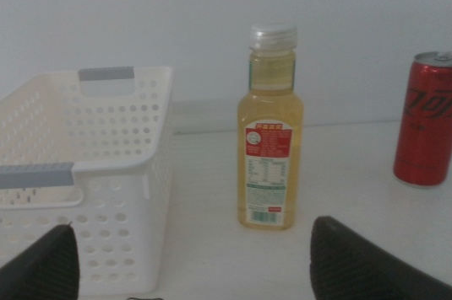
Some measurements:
The estimated width of the upright yellow-liquid plastic bottle is 2.2 in.
The range from the camera to the white perforated basket is 10.1 in.
As far as I can tell, the upright yellow-liquid plastic bottle is 13.4 in from the camera.
A straight line from the upright yellow-liquid plastic bottle near (269, 132) to the white perforated basket near (39, 170) would be 7.7 in long.
